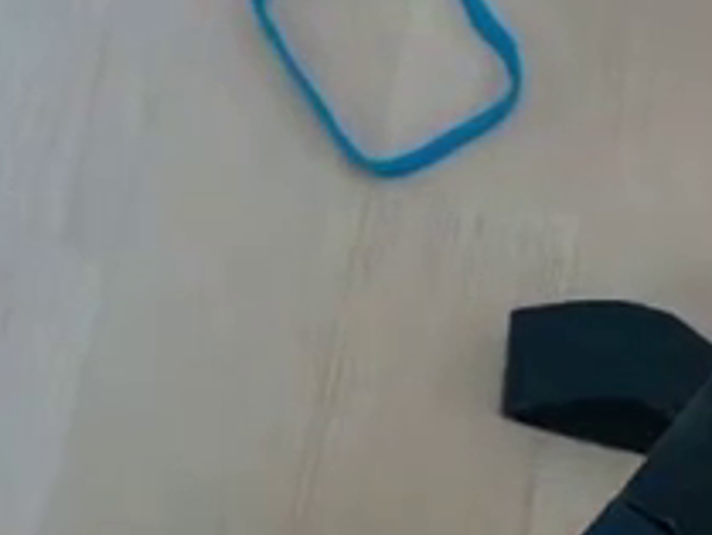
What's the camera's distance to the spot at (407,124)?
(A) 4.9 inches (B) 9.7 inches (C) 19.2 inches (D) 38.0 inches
(B) 9.7 inches
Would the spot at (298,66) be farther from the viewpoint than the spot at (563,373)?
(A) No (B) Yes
(B) Yes
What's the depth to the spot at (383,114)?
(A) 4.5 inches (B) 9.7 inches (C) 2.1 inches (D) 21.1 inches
(B) 9.7 inches
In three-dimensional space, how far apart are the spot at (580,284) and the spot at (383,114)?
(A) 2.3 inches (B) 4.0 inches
(A) 2.3 inches
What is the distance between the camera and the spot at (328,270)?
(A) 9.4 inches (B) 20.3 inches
(A) 9.4 inches
